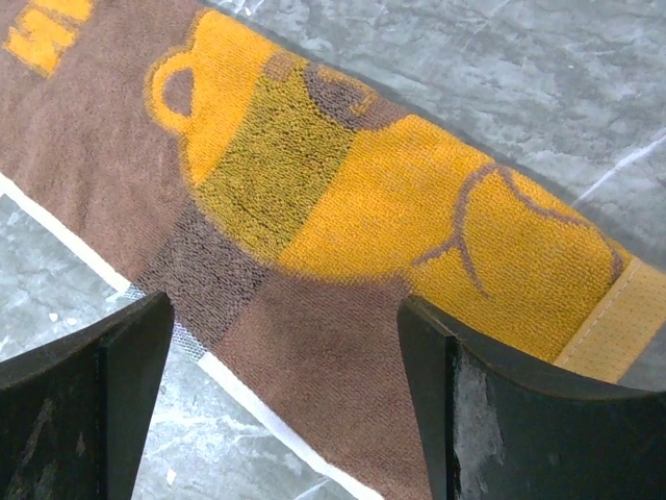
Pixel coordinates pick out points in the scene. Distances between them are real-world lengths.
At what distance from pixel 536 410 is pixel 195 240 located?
0.532 feet

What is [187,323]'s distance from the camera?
191mm

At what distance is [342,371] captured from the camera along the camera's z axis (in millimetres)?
175

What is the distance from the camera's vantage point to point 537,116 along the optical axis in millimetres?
176

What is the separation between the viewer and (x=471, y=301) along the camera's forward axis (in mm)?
168

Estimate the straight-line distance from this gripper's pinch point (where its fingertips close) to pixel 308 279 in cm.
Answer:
3.4

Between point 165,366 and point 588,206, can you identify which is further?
point 165,366

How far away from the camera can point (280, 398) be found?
0.180 m

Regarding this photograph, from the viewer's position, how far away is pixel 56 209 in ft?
0.695

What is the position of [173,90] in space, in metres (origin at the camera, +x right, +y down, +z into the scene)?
(-0.075, -0.075, 0.206)

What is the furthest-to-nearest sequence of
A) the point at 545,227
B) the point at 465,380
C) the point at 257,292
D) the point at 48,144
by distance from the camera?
1. the point at 48,144
2. the point at 257,292
3. the point at 545,227
4. the point at 465,380

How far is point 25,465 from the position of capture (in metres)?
0.068

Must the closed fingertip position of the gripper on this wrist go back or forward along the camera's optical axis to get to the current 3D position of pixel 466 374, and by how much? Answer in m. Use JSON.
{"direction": "back", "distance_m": 0.061}

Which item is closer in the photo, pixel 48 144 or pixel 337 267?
pixel 337 267

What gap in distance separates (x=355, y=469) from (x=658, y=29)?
19.6 centimetres

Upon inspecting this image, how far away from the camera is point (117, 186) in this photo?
8.12 inches

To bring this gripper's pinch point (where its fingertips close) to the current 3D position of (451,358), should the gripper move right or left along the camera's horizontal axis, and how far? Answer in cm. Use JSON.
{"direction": "right", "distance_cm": 4.1}

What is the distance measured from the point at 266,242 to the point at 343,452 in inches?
3.45

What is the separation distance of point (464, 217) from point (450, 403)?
0.294 feet

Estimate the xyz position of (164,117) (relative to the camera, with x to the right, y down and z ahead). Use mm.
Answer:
(-79, -62, 205)

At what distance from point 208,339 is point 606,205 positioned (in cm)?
16.1

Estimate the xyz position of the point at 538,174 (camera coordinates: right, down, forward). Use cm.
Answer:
(7.6, -2.8, 17.3)

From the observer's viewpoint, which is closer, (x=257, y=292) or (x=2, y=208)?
(x=257, y=292)

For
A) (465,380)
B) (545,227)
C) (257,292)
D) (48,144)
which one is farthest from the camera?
(48,144)

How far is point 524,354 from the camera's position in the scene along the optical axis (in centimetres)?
9.4

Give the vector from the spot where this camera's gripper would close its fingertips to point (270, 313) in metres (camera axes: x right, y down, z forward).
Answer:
(-0.010, 0.008, 0.037)

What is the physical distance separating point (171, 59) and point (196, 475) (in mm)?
187
